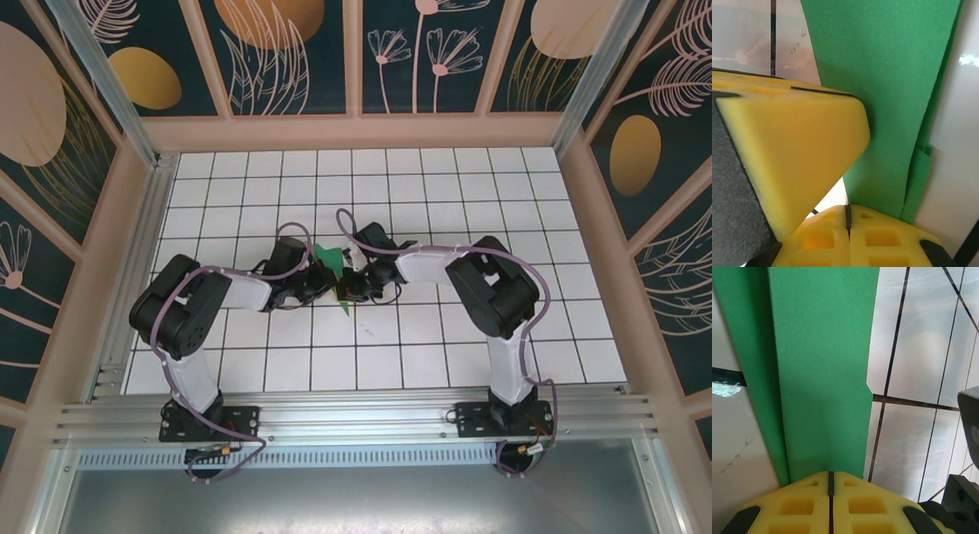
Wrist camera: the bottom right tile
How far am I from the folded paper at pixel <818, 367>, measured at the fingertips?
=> That's about 5 centimetres.
